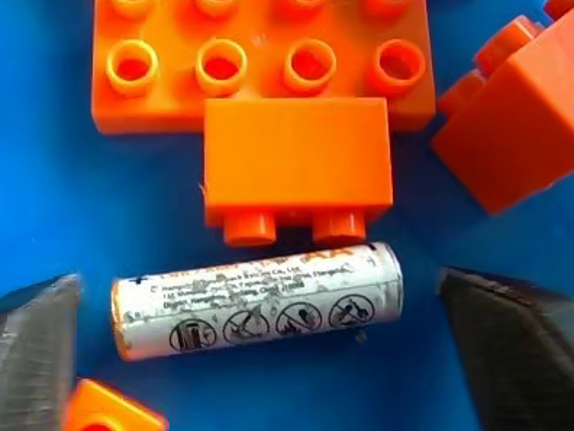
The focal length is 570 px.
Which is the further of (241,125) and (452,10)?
(452,10)

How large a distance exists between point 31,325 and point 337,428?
0.06 m

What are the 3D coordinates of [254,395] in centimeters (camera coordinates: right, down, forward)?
(-0.6, 3.2, 9.9)

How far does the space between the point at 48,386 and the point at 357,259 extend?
0.173 ft

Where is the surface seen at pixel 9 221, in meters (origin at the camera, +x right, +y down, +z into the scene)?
(-0.051, 0.001, 0.100)

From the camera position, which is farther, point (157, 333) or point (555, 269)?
point (555, 269)

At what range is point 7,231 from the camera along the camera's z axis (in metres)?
0.10

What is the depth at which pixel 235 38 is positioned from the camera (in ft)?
0.35

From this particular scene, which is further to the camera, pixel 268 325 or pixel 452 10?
pixel 452 10

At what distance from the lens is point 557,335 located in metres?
0.07

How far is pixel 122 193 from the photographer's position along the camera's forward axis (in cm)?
10.5

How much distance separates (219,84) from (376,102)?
27mm

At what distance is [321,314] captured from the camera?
0.10 meters

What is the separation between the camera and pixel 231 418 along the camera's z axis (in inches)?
3.83

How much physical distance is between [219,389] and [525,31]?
0.254 ft

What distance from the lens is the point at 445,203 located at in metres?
0.11

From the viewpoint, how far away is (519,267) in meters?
0.11

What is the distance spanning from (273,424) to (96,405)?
3.1cm

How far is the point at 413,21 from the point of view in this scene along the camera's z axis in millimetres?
112

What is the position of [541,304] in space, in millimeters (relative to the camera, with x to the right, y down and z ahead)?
(32, 12, 77)

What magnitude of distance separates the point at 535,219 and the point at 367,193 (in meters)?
0.04
